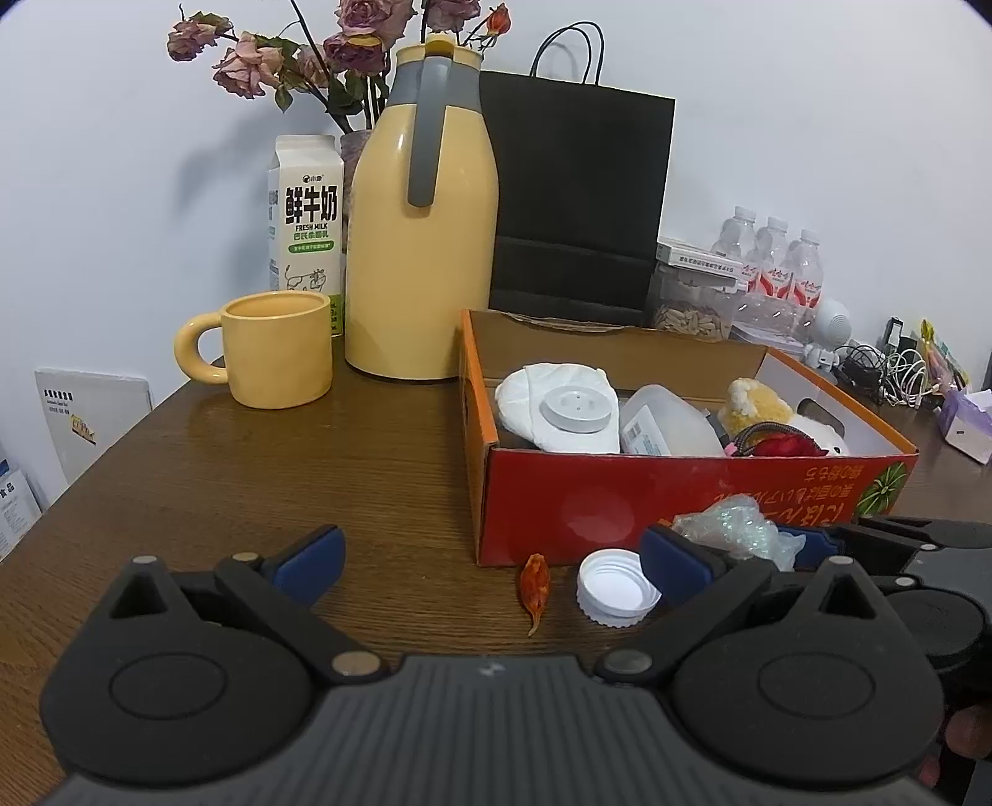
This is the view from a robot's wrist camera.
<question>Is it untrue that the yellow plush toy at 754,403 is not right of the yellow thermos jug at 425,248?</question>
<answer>yes</answer>
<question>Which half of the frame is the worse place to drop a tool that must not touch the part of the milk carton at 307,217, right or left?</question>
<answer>left</answer>
